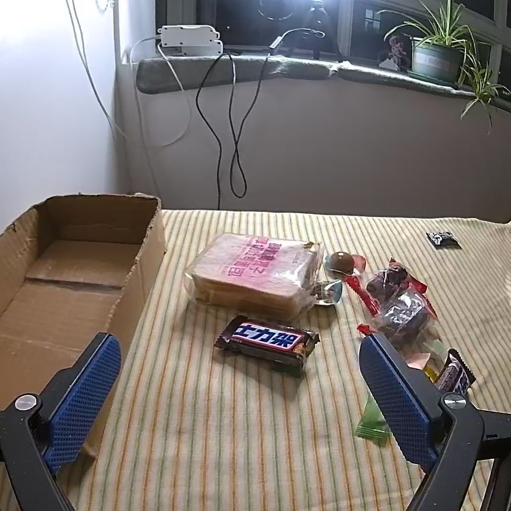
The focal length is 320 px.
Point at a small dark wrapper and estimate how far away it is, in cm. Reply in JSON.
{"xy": [284, 345], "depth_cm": 23.0}
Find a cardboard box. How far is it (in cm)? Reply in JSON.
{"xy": [72, 271], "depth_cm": 31.8}
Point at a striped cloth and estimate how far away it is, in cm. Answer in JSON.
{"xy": [238, 464], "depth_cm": 17.4}
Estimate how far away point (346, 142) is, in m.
0.674
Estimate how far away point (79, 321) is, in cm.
26.4
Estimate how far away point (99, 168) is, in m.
0.589
